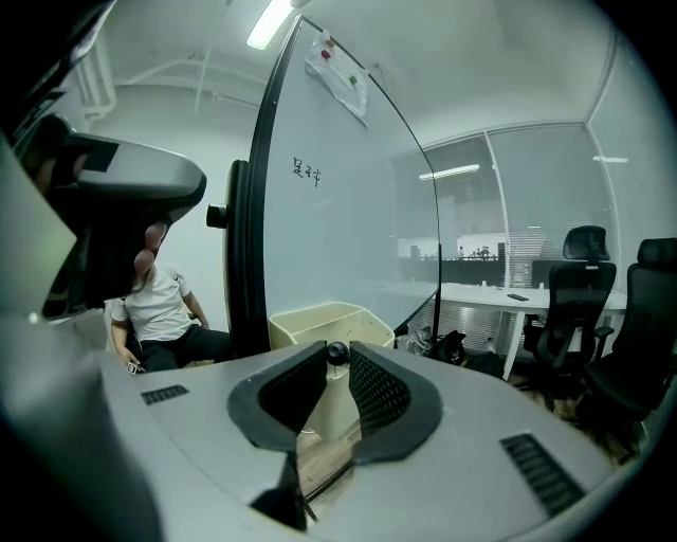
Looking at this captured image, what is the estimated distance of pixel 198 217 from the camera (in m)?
1.343

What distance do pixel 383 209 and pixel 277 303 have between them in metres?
0.328

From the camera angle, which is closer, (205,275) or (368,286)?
(368,286)

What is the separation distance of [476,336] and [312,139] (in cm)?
208.8

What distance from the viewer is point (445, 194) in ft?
4.824

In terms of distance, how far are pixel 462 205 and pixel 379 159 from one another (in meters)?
1.613

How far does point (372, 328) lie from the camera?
199 mm

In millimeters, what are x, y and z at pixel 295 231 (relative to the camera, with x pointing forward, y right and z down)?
(188, -54, -47)

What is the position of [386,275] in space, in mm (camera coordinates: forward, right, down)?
(385, 116, 15)

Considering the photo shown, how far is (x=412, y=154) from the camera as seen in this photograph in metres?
0.637

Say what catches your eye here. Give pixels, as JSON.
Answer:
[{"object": "cream tray", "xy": [323, 320]}]

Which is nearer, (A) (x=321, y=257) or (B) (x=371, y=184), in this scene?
(A) (x=321, y=257)

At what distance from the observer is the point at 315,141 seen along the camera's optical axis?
0.205 meters

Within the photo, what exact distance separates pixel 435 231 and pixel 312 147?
1.080m

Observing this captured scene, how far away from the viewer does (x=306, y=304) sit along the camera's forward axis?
7.94 inches

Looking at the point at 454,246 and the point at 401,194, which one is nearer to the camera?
the point at 401,194

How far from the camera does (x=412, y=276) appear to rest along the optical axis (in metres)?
0.556

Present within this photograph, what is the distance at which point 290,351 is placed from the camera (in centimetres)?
9.2
